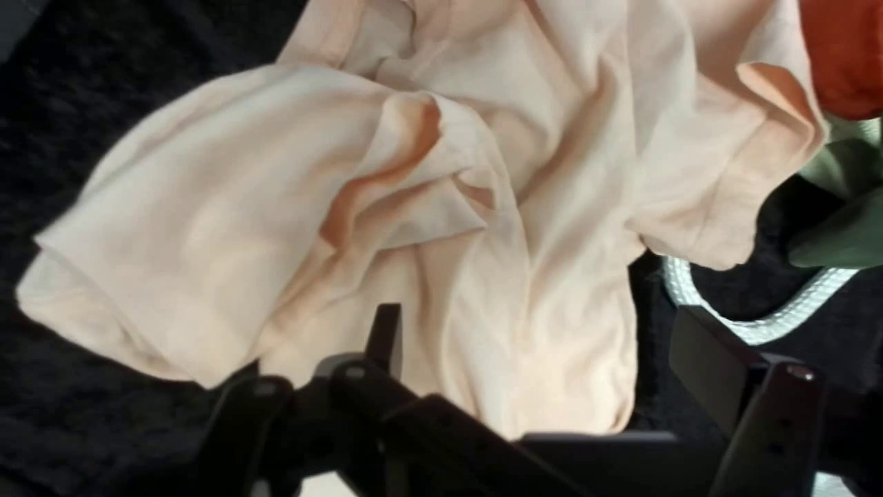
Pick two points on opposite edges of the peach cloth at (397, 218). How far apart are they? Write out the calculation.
True size ≈ 27.7 cm
Opposite edges: (60, 218), (755, 218)
Size in pixels = 755 − 60 = 695 px
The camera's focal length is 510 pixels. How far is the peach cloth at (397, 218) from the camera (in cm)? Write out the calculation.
Distance = focal length × true size ÷ size in pixels = 510 × 27.7 ÷ 695 = 20.3 cm
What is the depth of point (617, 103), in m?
0.212
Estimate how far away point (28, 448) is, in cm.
23.3
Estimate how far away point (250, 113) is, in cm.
17.8
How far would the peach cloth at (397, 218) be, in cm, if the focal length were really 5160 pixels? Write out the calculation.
Distance = focal length × true size ÷ size in pixels = 5160 × 27.7 ÷ 695 = 205.7 cm
